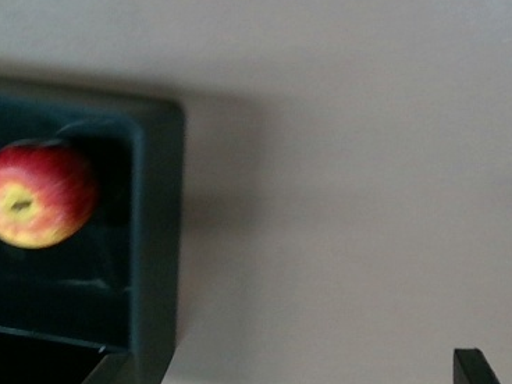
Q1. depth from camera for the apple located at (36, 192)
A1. 359 mm

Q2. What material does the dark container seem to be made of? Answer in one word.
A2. Plastic

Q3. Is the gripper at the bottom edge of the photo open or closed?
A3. The gripper is open.

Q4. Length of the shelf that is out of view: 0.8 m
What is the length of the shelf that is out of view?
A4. 0.8 m

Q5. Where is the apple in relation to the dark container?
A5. The apple is in the dark container.

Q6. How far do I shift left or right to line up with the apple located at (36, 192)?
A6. left: 185 mm

